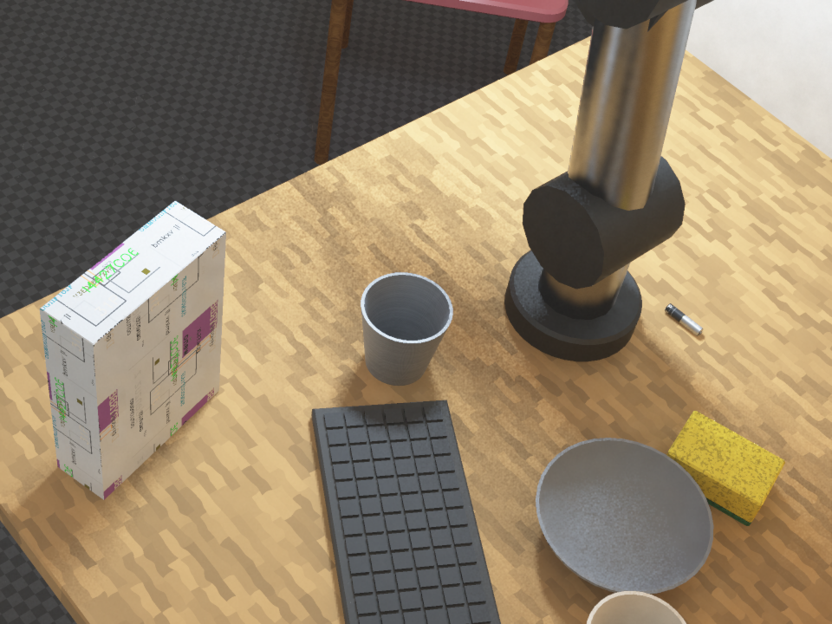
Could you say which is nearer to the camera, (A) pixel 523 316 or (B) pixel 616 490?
(B) pixel 616 490

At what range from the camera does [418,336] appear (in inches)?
51.85

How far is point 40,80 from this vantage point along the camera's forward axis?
275.9 cm

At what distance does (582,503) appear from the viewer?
1.229 meters

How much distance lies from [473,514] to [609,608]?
0.587 feet

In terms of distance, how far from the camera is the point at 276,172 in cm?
268.1

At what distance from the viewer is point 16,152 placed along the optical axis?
2616 millimetres

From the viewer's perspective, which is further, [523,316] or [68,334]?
[523,316]

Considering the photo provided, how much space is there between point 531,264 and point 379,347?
8.53 inches

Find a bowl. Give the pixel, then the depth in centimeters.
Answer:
[624, 516], 122.7 centimeters

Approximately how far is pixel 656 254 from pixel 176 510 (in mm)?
604

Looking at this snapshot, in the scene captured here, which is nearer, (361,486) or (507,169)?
(361,486)

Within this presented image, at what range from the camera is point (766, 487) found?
1227 mm

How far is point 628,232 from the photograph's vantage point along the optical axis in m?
1.227

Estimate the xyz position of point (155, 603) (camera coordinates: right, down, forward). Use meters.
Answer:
(-0.217, 0.243, 1.110)

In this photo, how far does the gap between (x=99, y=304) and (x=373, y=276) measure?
40.8cm

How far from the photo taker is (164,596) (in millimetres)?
1115

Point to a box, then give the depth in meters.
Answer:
[135,347], 1.064 meters

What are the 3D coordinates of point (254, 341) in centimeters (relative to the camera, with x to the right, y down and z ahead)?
(-15.8, 2.9, 130.3)
